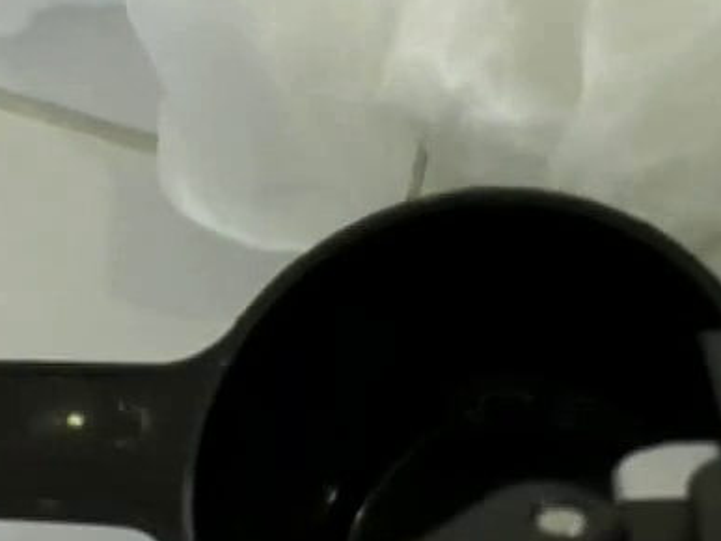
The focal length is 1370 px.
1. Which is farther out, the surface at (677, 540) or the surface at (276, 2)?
It's the surface at (276, 2).
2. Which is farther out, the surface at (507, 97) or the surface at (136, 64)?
It's the surface at (136, 64).
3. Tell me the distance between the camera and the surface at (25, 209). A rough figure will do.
About 29 cm.
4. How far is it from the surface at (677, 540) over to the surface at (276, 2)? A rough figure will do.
Roughly 13 cm.
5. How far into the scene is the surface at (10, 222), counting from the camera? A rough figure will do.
Its depth is about 29 cm.
